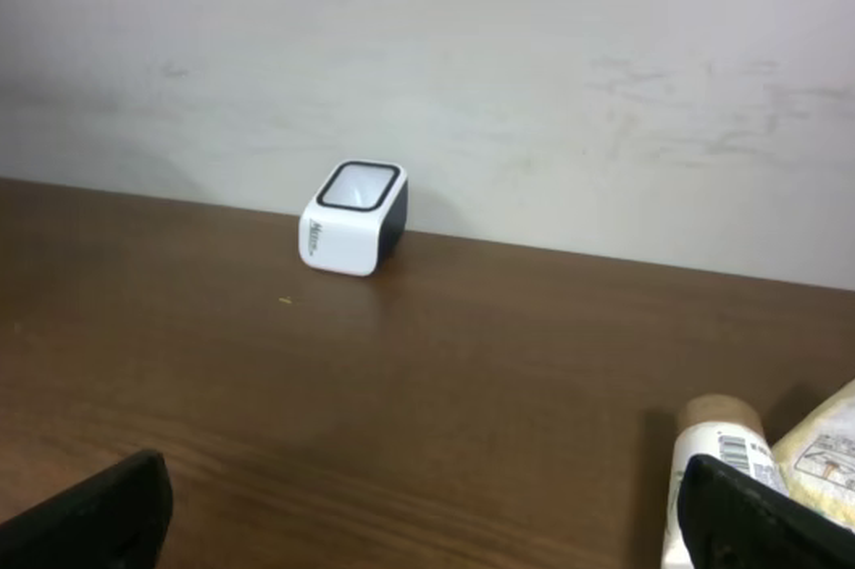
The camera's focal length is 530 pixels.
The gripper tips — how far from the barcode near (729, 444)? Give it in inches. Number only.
10.0

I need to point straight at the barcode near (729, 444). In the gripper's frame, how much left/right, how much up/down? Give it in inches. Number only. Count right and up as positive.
6.5, -4.8

